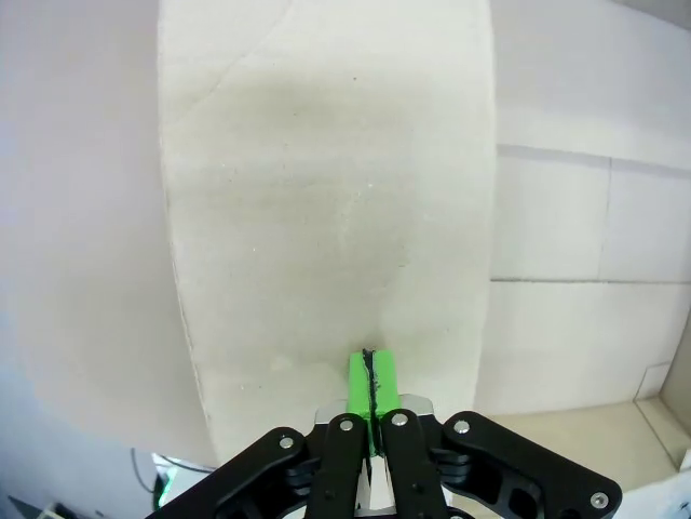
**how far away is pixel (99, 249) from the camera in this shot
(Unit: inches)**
12 in

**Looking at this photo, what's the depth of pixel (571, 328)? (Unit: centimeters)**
28 cm

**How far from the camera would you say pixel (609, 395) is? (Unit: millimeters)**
292 mm

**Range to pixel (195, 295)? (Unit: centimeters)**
17 cm

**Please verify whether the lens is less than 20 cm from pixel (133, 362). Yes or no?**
no

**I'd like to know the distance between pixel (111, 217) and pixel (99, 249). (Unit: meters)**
0.03 m

